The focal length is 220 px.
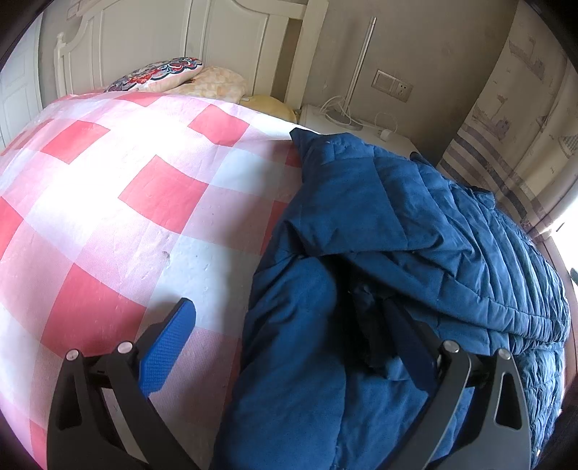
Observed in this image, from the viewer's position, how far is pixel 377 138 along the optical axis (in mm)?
698

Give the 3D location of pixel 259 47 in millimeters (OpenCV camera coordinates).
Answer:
(-105, -699, 589)

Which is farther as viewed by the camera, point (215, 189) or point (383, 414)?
point (215, 189)

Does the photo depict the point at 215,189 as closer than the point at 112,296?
No

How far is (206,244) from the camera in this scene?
5.44 inches

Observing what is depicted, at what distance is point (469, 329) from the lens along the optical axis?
82mm

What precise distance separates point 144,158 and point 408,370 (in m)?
0.22

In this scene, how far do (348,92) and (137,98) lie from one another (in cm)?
76.4

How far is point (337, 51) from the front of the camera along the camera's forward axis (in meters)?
0.60

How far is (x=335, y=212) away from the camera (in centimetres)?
11.3

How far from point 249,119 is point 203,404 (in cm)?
27.9

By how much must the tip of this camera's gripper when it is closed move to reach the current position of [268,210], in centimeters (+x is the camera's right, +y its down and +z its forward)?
(-1.5, -5.7, 4.1)

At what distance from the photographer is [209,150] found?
0.20 meters

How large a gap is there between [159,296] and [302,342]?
0.08m

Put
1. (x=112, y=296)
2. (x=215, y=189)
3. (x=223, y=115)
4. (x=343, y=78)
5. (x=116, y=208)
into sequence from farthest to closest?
1. (x=343, y=78)
2. (x=223, y=115)
3. (x=215, y=189)
4. (x=116, y=208)
5. (x=112, y=296)

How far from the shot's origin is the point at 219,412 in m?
0.08

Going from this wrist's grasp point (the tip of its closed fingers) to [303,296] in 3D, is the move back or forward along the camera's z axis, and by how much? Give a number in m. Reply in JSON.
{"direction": "back", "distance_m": 0.026}

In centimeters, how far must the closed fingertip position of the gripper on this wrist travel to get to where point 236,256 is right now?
4.1

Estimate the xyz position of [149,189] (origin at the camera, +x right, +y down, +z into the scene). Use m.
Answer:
(-0.104, -0.036, 0.140)

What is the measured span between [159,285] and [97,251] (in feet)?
0.15

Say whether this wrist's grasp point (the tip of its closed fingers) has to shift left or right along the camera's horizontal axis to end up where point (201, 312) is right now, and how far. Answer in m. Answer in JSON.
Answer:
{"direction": "left", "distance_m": 0.047}

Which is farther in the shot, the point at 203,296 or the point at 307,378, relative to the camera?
the point at 203,296

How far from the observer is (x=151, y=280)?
11.2 cm

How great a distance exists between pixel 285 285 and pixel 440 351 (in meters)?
0.08

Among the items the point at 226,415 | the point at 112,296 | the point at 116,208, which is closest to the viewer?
the point at 226,415

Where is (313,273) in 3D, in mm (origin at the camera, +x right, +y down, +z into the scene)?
(13, 17, 110)

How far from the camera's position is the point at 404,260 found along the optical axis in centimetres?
9.7
